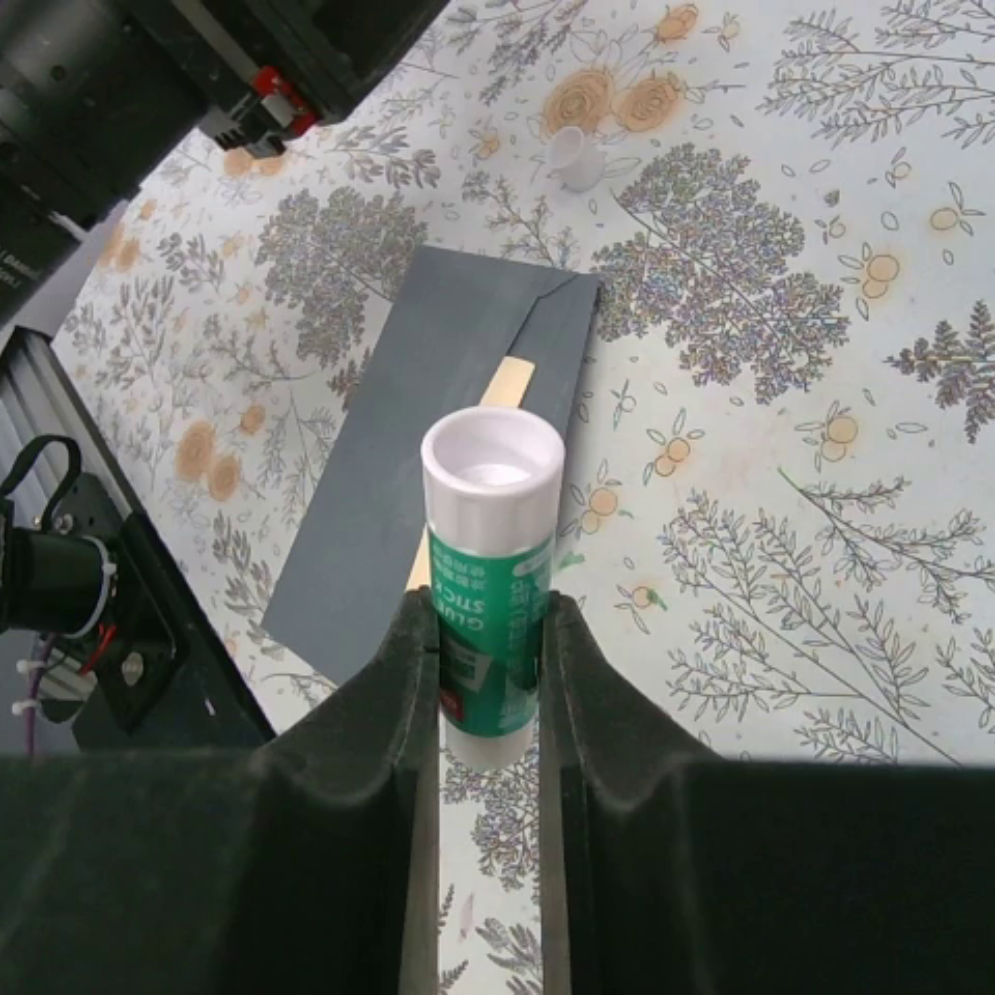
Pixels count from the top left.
- Tell me how wide the small green white-topped glue tube is. [millimetres] A rough figure will do. Say it as you would aloud.
- eighteen millimetres
- The small green white-topped glue tube — depth, in millimetres? A rough figure will do. Say it as you would aloud.
- one hundred sixteen millimetres
